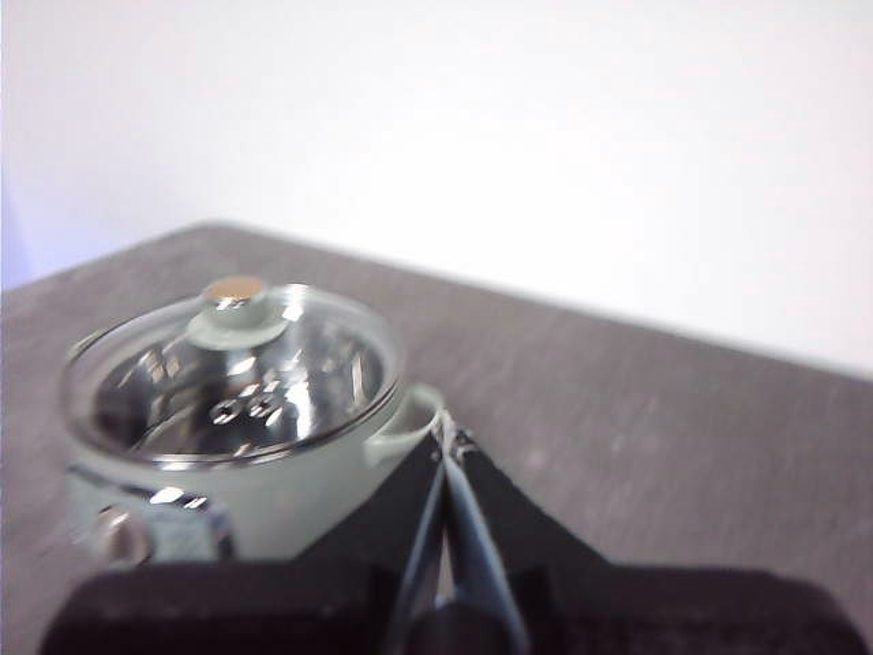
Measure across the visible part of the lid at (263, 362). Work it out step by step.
Real size ~ 22.8 cm
Edge pixels: (77, 438), (380, 316)
Apparent size = sqrt((380 - 77)**2 + (438 - 316)**2) = 327 px
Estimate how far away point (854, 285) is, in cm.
69.3
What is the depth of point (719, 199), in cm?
72.2
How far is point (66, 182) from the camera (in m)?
1.278
